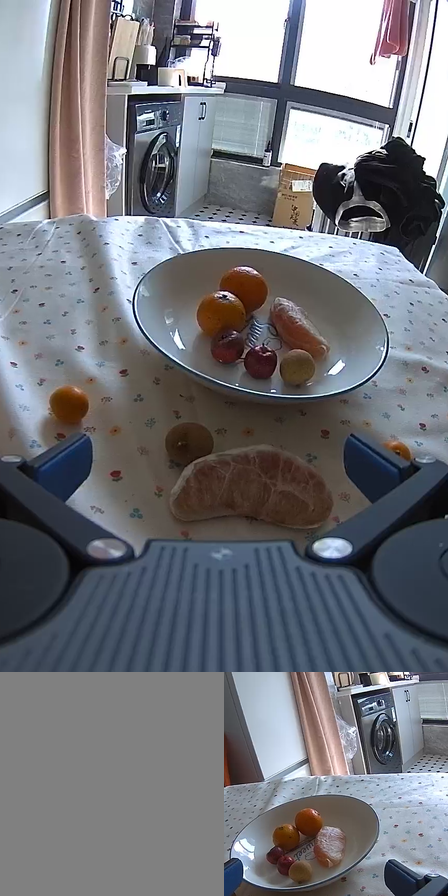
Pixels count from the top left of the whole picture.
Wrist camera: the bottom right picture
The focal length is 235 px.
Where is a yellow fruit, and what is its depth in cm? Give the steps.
Location: (300, 871)
Opposite edges: (288, 871), (312, 871)
Span in pixels = 312 - 288 = 24 px
Real span ≈ 2.8 cm
Depth = focal length * real span / span in pixels = 235 * 2.8 / 24 = 27.4 cm
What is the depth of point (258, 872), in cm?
30.0
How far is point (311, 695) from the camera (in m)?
1.216
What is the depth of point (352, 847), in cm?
30.1
